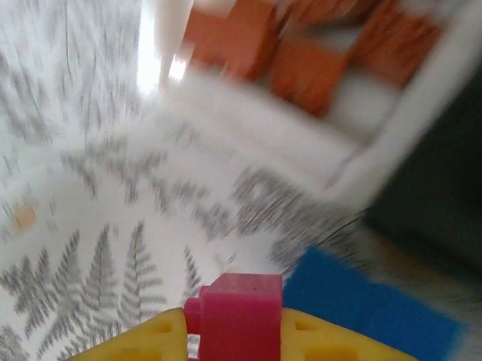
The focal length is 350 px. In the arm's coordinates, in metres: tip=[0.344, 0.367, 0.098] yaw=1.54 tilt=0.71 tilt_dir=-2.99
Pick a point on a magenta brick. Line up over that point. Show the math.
Magenta brick: pixel (241, 314)
Going straight down, the gripper lands at: (232, 329)
Error right in the image ≈ 0.004 m
Error up in the image ≈ 0.005 m
Image right, in the arm's axes = (cos(yaw), sin(yaw)) = (cos(1.54), sin(1.54)) = (0.031, 1.000)
Image up, in the arm's axes = (-sin(yaw), cos(yaw)) = (-1.000, 0.031)
Move = error right × image right + error up × image up = 0.004 × (0.031, 1.000) + 0.005 × (-1.000, 0.031) = (-0.005, 0.004) m
New position = tip + move = (0.344, 0.367) + (-0.005, 0.004) = (0.339, 0.371) m
Distance to move = √((-0.005)² + 0.004²) = 0.006 m
Lined up to begin with (within 0.02 m)? 0.006 < 0.02, so yes
